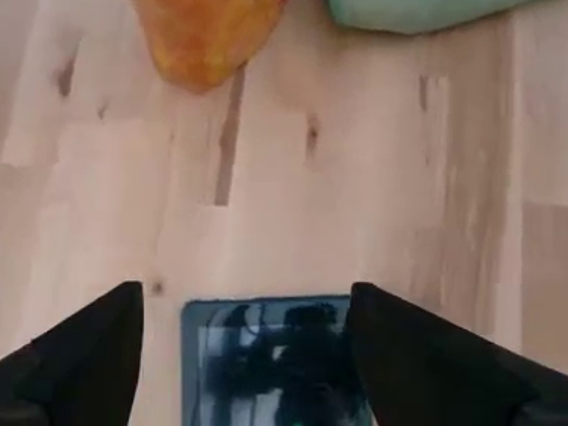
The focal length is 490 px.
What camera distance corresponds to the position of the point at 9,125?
1.204ft

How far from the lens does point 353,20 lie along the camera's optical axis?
1.158 feet

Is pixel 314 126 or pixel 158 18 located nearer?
pixel 158 18

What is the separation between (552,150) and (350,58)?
5.77 inches

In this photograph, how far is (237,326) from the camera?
0.323m

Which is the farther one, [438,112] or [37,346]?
[438,112]

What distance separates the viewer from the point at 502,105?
1.175ft

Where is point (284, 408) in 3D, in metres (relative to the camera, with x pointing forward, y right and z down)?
(0.309, -0.001, 0.123)

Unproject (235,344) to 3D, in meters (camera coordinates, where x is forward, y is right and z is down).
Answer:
(0.320, -0.032, 0.087)

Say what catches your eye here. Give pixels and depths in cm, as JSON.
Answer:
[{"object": "black phone", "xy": [279, 384], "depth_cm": 31.3}]

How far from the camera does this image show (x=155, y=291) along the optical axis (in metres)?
0.332

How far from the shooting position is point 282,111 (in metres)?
0.363

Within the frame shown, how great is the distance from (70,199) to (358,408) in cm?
24.6

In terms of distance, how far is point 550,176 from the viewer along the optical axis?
0.345 m

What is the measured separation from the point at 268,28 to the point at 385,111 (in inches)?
4.08

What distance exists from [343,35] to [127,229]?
0.214m

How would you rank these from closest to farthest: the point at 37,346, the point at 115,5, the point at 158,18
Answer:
the point at 37,346, the point at 158,18, the point at 115,5

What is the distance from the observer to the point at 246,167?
35.3 cm
